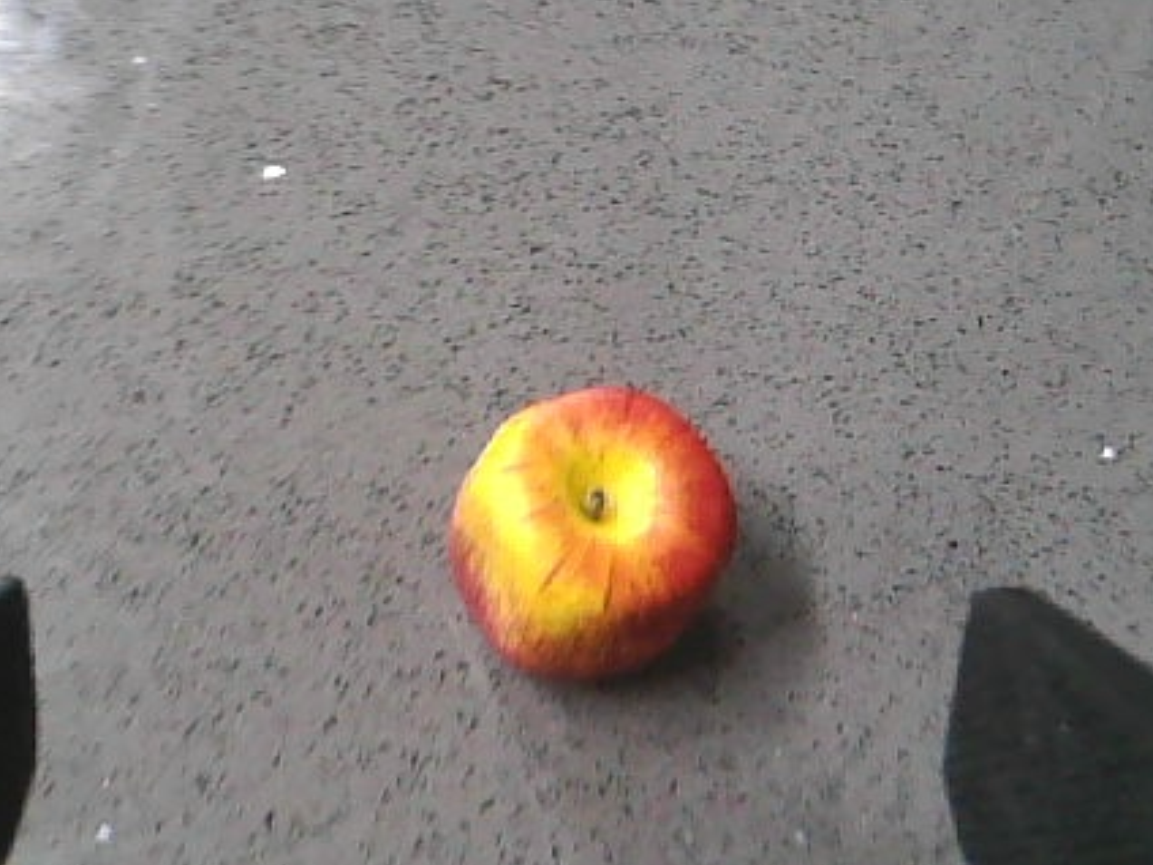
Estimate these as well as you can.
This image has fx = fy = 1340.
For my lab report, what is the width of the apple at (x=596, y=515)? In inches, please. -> 2.5 inches.
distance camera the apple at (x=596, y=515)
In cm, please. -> 32.6 centimetres.
